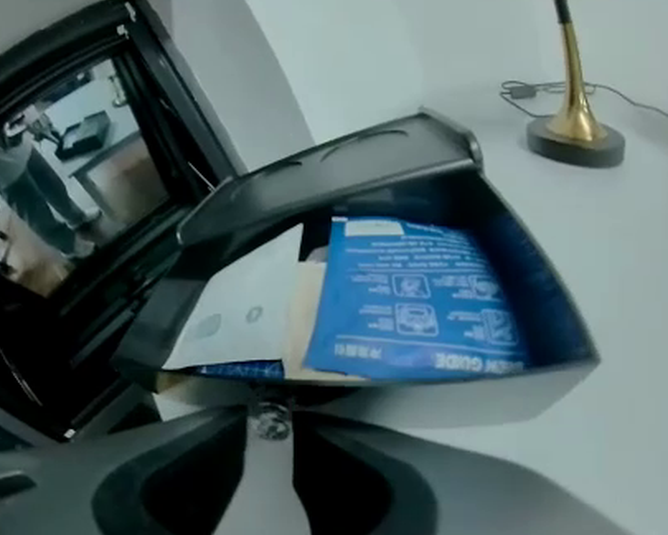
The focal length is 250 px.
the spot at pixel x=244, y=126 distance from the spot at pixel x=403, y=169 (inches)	19.6
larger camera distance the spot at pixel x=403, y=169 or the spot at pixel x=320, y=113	spot at pixel x=320, y=113
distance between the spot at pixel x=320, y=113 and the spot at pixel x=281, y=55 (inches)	4.9
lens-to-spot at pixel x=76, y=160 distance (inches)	28.3
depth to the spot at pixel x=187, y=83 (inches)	17.9
